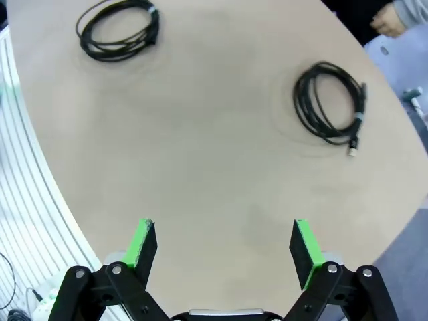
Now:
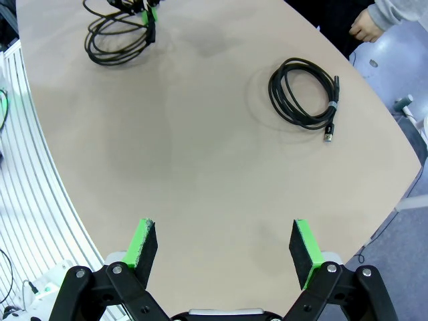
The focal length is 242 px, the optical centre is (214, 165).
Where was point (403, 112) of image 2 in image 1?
[411, 103]
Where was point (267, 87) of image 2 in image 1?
[292, 93]
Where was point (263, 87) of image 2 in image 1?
[287, 93]
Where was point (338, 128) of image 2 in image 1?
[362, 142]
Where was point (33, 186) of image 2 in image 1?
[30, 187]
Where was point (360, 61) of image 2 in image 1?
[372, 48]
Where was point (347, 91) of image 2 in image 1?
[373, 99]
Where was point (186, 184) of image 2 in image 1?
[199, 204]
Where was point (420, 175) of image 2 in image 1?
hidden
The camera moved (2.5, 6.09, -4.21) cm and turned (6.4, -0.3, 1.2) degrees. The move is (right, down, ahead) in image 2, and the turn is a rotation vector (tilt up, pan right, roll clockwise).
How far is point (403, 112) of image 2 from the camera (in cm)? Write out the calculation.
In image 1: (411, 103)
Lens distortion: too large to triangulate
Estimated depth: about 140.0 cm
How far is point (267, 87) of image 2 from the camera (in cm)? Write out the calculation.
In image 1: (292, 93)
Lens distortion: too large to triangulate
Estimated depth: about 40.6 cm
